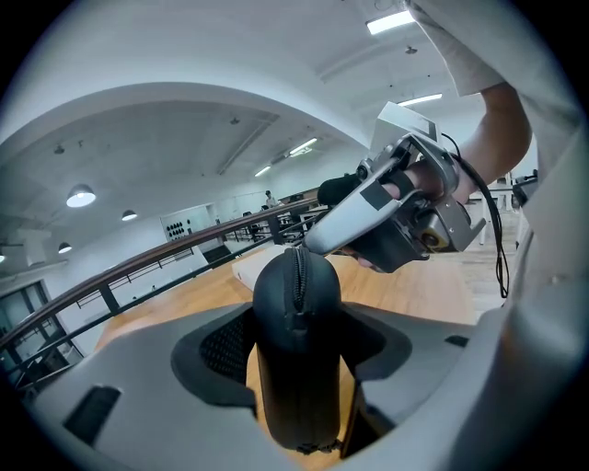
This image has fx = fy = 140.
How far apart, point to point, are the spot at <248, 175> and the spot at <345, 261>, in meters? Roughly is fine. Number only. 6.1
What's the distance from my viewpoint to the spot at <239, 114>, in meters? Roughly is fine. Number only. 2.3
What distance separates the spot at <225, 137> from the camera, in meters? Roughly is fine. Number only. 3.0
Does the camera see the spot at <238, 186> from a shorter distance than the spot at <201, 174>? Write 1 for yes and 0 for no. 0
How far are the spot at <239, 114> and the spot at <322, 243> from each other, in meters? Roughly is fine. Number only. 3.6
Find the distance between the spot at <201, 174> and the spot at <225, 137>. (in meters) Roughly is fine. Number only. 2.3
